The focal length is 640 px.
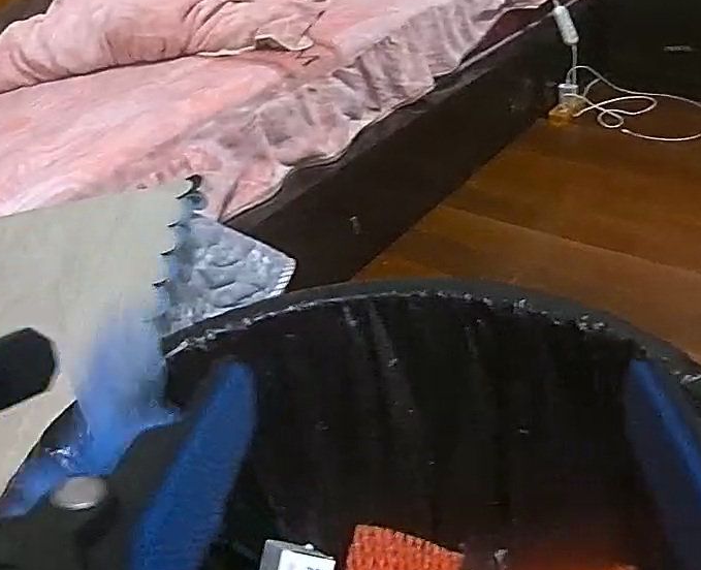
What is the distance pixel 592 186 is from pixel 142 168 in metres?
0.95

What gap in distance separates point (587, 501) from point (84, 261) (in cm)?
40.3

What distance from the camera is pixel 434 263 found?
121.3cm

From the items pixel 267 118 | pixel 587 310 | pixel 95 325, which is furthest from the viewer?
pixel 267 118

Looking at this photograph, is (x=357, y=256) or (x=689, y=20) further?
(x=689, y=20)

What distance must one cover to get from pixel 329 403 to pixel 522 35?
1.32 m

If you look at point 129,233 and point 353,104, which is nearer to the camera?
point 129,233

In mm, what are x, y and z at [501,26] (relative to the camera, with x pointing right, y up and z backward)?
(354, 620, -1399)

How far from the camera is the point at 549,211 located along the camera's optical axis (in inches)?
50.34

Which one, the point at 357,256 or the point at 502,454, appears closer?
the point at 502,454

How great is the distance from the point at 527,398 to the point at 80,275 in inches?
13.50

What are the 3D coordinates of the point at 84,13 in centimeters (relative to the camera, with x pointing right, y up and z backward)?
(-56.5, 53.0, -113.3)

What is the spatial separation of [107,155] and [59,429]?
62.7 cm

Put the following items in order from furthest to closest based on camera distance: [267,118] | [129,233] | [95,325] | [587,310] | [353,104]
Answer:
[353,104]
[267,118]
[129,233]
[95,325]
[587,310]

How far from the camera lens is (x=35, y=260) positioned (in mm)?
498

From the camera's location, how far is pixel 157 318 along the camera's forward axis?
0.45 meters

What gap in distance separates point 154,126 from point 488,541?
2.486ft

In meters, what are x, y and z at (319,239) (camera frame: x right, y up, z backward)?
(-0.054, 0.080, -1.109)

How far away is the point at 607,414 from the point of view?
28.9cm

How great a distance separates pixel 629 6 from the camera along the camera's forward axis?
1526 millimetres

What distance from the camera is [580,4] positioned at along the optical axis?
5.049 ft

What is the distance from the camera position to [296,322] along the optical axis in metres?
0.35

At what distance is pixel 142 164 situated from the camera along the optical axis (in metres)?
0.86
